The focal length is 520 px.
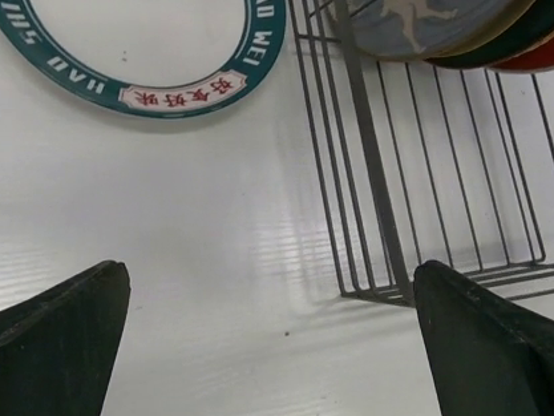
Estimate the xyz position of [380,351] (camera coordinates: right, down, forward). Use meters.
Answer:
(0.075, 0.104, 0.374)

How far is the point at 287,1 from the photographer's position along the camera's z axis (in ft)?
1.33

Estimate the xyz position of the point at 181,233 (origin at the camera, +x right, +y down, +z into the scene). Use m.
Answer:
(-0.061, 0.016, 0.332)

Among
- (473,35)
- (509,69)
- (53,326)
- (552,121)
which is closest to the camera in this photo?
(53,326)

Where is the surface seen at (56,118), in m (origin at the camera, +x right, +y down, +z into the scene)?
(-0.133, -0.054, 0.316)

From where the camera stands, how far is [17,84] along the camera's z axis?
1.021 ft

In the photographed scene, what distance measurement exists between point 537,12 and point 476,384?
29.0 cm

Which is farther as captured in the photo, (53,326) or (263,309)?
(263,309)

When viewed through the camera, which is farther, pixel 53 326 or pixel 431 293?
pixel 431 293

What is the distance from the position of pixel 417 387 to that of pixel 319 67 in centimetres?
25.4

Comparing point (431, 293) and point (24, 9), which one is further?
point (24, 9)

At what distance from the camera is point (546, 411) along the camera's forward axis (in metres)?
0.07

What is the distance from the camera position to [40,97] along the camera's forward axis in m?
0.32

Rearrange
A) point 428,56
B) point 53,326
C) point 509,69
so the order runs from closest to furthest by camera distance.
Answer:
1. point 53,326
2. point 428,56
3. point 509,69

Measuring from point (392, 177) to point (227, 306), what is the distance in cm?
16.9

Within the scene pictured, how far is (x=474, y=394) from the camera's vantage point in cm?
10.3

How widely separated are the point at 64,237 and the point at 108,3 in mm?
156

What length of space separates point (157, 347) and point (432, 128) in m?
0.29

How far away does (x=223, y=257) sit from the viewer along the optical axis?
34.1 centimetres

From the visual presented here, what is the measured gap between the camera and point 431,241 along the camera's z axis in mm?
411

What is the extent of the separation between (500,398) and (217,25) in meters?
0.34

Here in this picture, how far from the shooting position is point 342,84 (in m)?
0.41

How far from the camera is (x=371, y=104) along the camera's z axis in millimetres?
418
